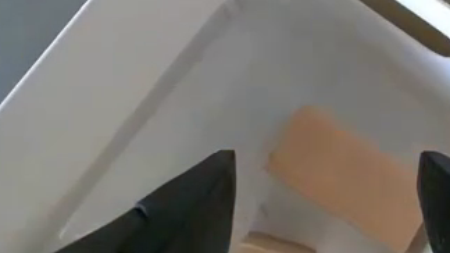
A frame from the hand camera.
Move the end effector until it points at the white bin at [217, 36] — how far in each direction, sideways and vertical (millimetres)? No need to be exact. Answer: left: 46 millimetres / up: 9 millimetres
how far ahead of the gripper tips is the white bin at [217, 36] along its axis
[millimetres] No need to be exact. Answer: about 113 millimetres
